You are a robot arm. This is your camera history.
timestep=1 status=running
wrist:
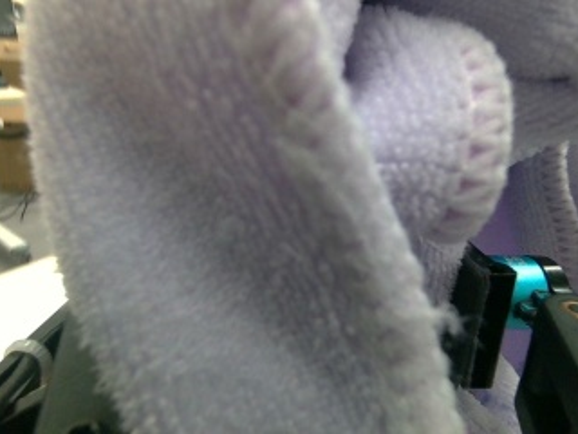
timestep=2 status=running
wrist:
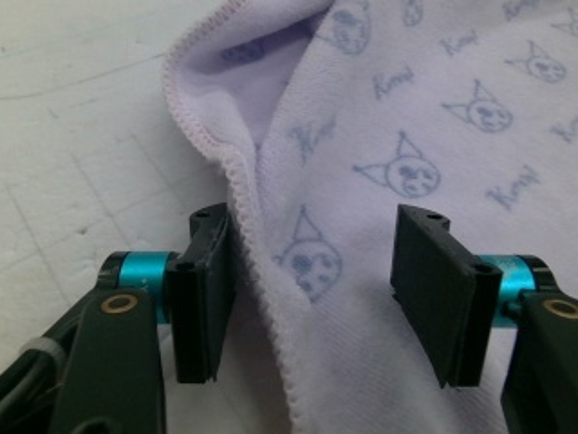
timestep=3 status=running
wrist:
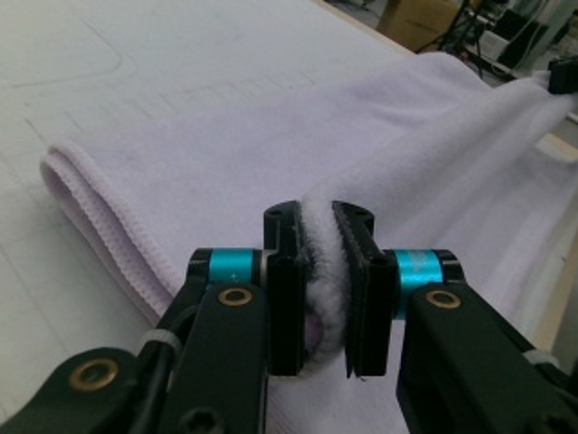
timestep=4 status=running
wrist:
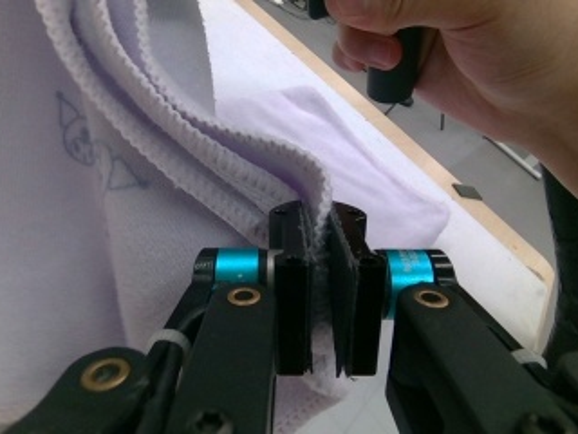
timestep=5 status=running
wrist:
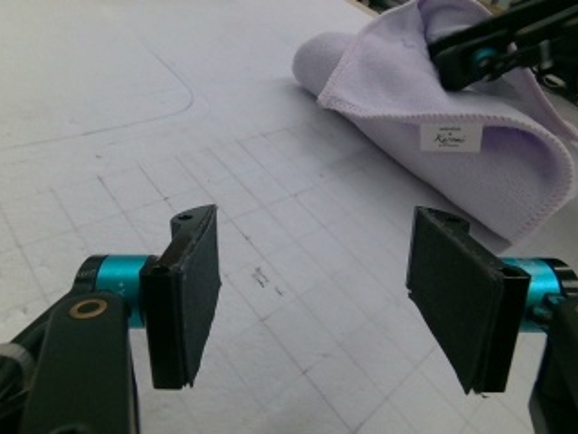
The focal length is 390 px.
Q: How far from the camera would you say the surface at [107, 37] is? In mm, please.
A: about 263 mm
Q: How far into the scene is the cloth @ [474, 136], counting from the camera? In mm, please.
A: about 211 mm
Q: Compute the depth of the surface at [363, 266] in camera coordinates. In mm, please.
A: about 183 mm
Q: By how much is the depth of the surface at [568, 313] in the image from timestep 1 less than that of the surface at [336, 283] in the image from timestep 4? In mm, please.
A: 21 mm
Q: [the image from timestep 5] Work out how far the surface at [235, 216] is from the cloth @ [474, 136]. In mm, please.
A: about 134 mm
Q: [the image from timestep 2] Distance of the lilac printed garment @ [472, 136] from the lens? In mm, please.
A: about 152 mm
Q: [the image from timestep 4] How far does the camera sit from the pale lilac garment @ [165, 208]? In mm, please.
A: about 121 mm
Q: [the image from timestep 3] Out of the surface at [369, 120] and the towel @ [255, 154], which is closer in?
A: the towel @ [255, 154]
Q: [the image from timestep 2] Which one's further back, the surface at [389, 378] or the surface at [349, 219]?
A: the surface at [349, 219]
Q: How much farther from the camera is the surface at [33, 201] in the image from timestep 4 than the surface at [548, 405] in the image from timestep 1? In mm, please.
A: 65 mm
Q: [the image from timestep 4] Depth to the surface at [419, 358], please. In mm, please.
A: about 63 mm
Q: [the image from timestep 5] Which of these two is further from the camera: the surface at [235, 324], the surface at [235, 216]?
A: the surface at [235, 216]
